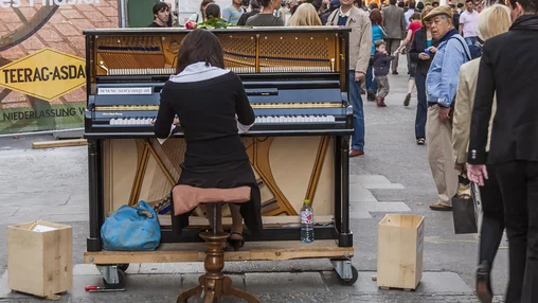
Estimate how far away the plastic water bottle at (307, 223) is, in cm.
801.6
